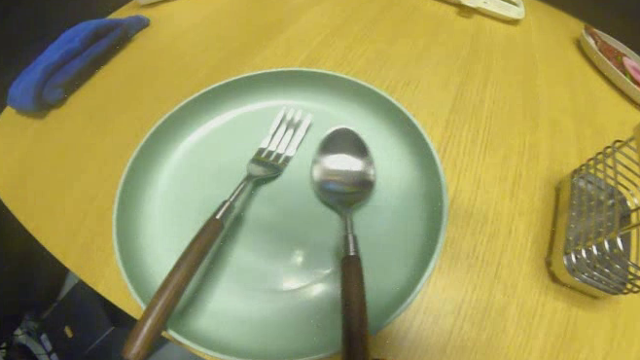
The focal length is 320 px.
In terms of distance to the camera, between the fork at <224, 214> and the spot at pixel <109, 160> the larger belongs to the spot at pixel <109, 160>.
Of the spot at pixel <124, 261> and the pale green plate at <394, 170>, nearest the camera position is the spot at pixel <124, 261>.
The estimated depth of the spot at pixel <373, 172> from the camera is 205 mm.
